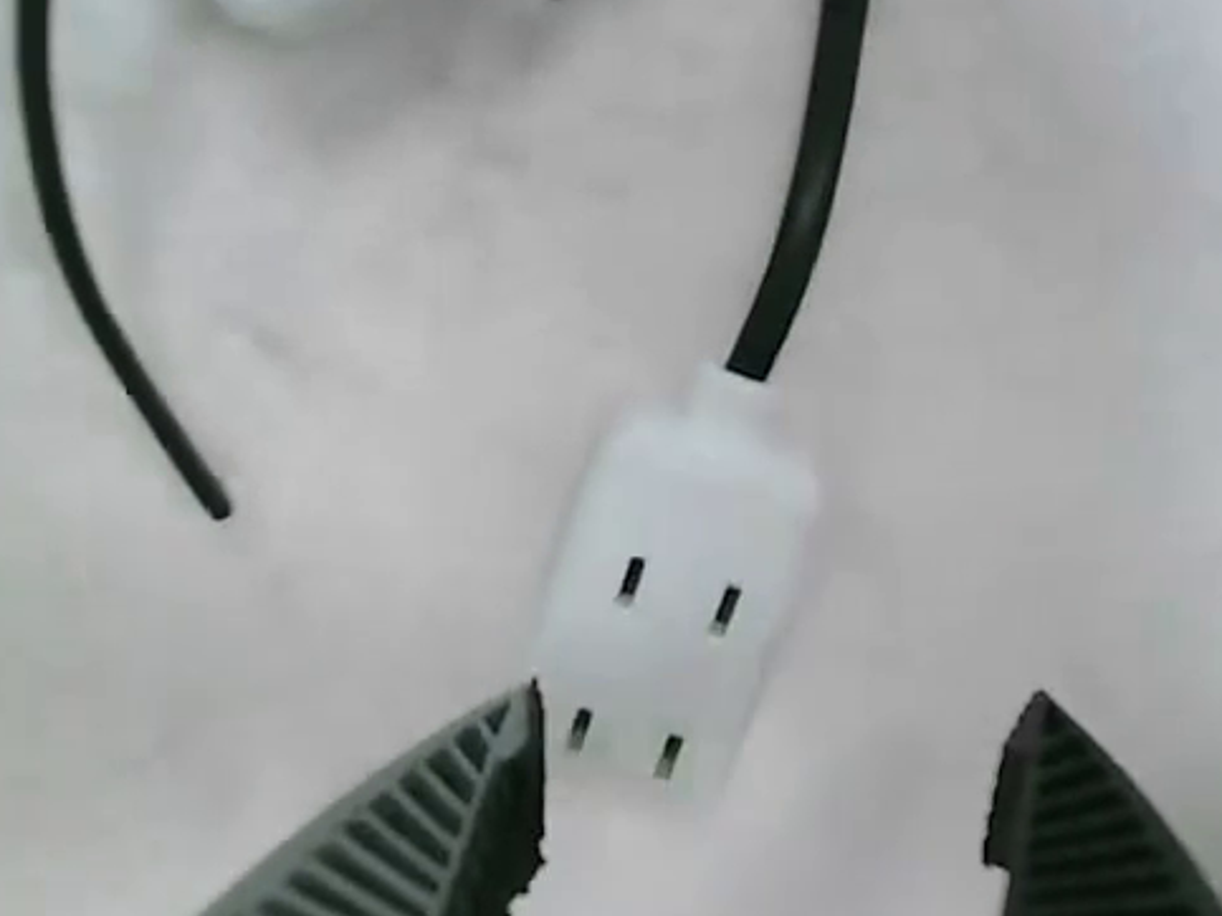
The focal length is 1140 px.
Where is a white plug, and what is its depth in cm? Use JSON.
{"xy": [671, 590], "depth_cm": 16.3}
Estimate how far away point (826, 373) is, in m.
0.151
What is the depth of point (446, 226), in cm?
14.4
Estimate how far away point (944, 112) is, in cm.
13.9
